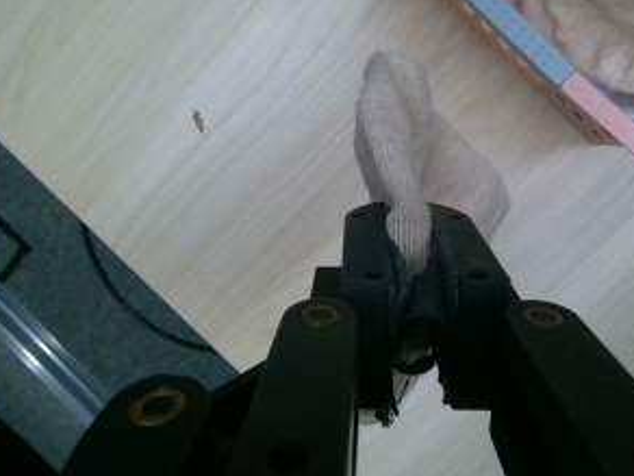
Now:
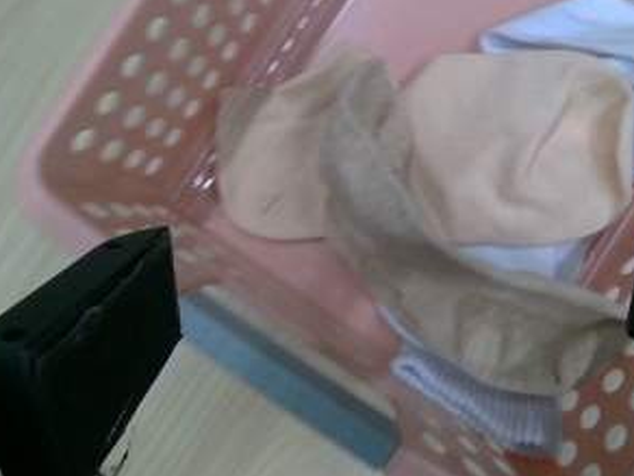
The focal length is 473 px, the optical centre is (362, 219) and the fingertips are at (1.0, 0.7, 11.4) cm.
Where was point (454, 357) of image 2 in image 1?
[592, 70]
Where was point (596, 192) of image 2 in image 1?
out of view
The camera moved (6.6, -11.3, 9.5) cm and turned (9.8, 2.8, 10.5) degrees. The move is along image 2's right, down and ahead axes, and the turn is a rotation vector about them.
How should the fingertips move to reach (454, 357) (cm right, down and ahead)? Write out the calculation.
In image 1: (592, 70)
Lens distortion: small
Corrected for the turn = (592, 70) rotated by (-9.8, -2.8, -10.5) degrees = (533, 123)
Disparity in y = 123 − 357 = -234 px
Pixels from centre = 123 − 219 = -96 px
Depth = (focal length × move down − pixels from centre × move ahead) / disparity = (473 × (-11.3) − (-96) × 9.5) / (-234) = (-5344.9 − (-912)) / (-234) = -4432.9 / (-234) = 18.9 cm
Right of the camera = (x − centre x) × depth / focal length = (454 − 362) × 18.9 / 473 = 3.7 cm
Down from the camera = (y − centre y) × depth / focal length = (357 − 219) × 18.9 / 473 = 5.5 cm
From the fingertips = (right, down, depth) − fingertips = (3.7, 5.5, 18.9) − (1.0, 0.7, 11.4) = (2.7, 4.8, 7.5) cm
Would closing now pinch that exact spot? no
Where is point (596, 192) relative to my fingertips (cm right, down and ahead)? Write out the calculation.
In image 1: out of view, so can't triangulate
Depth ≈ 19.4 cm
Right of the camera = (x − centre x) × depth / focal length = (596 − 362) × 19.4 / 473 = 9.6 cm
Down from the camera = (y − centre y) × depth / focal length = (192 − 219) × 19.4 / 473 = -1.1 cm
From the fingertips = (right, down, depth) − fingertips = (9.6, -1.1, 19.4) − (1.0, 0.7, 11.4) = (8.6, -1.8, 8.0) cm
Would closing now pinch that exact spot? no
